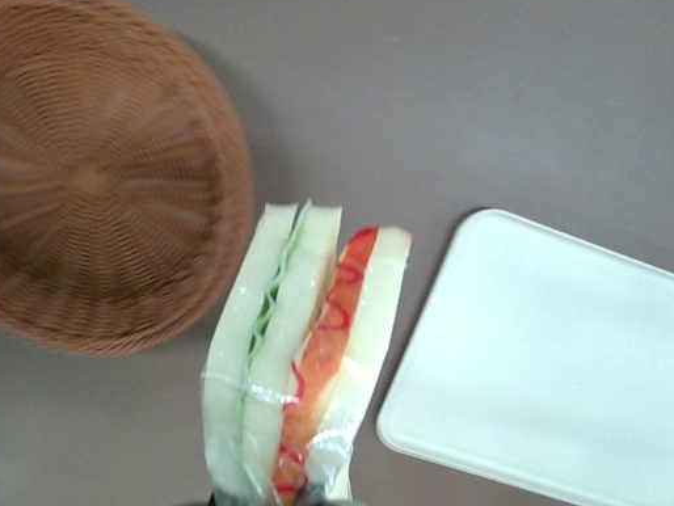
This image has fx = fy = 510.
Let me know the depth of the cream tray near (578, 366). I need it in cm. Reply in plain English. From the viewpoint of this photo, the cream tray near (578, 366) is 50.4 cm away.
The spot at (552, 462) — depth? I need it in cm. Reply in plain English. Looking through the camera, the spot at (552, 462) is about 52.9 cm away.
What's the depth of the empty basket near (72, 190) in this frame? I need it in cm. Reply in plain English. The estimated depth of the empty basket near (72, 190) from the camera is 45.8 cm.
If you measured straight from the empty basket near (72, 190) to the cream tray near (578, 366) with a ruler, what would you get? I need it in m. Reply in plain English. The distance from the empty basket near (72, 190) to the cream tray near (578, 366) is 0.512 m.
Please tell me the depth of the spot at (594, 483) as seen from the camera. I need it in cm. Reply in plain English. The distance between the lens and the spot at (594, 483) is 53.5 cm.
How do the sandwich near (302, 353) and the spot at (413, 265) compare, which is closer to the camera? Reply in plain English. Of the sandwich near (302, 353) and the spot at (413, 265), nearest the camera position is the sandwich near (302, 353).
